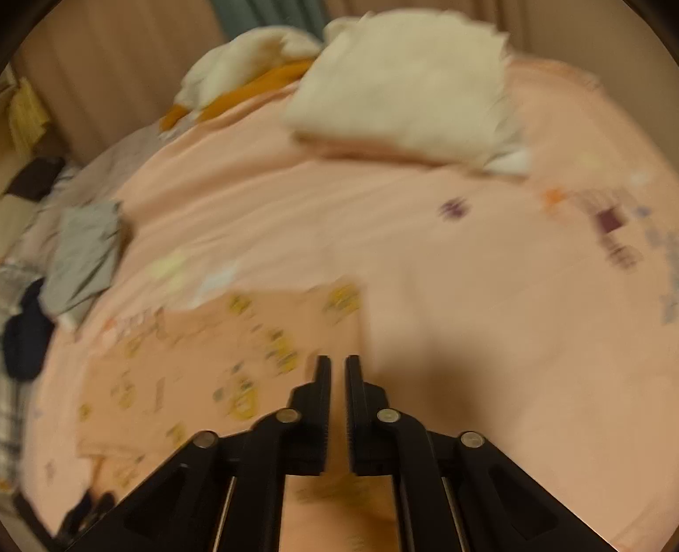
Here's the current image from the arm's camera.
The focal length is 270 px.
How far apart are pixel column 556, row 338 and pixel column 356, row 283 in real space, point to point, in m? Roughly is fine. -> 0.17 meters
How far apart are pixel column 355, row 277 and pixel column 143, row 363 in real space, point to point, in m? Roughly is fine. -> 0.25 meters
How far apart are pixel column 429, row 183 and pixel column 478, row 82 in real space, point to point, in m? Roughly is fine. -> 0.14 meters
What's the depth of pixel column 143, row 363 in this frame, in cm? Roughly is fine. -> 24 centimeters
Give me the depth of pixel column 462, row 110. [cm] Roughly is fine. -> 23 centimeters
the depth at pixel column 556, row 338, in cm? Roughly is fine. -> 15 centimeters
